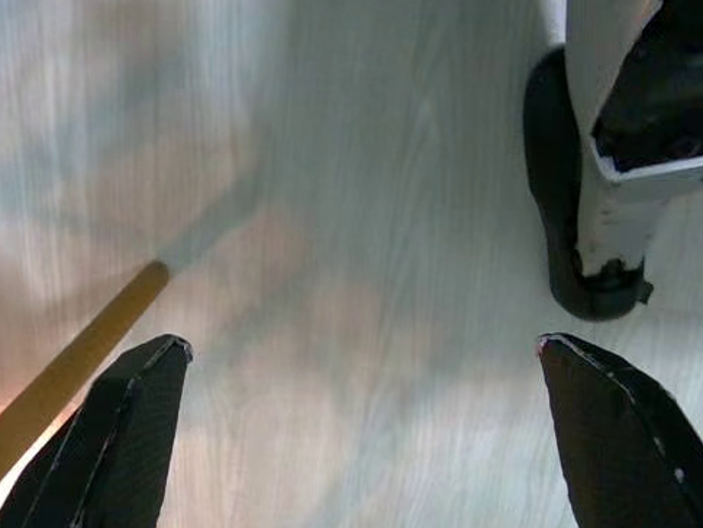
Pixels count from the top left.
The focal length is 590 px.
For my depth test, please say which of point (497, 23) and the wooden leg located at (44, 406) is the farther object.
Answer:
point (497, 23)
Find the distance between point (413, 440) and the camera. I need it in cm. Spell it out.
Answer:
fifty-six centimetres
Verify: point (397, 296) has smaller depth from the camera than point (571, 435). Reply YES or NO.
Answer:
NO
is point (515, 171) behind point (289, 435) depth-wise
Reply YES or NO.
Answer:
NO
What depth does the camera see point (487, 319) at, in cm? Spell it out.
Answer:
fifty-two centimetres
Point (487, 319) from the wooden leg located at (44, 406), distance, in cm? Spell it out.
Answer:
thirty-five centimetres
What is the distance between point (289, 435) and point (397, 296), measured point to point, in cm? Spell it out.
Answer:
eighteen centimetres
How far is it from point (571, 435) over to point (515, 171), in cm? Spell it out.
Answer:
forty-one centimetres
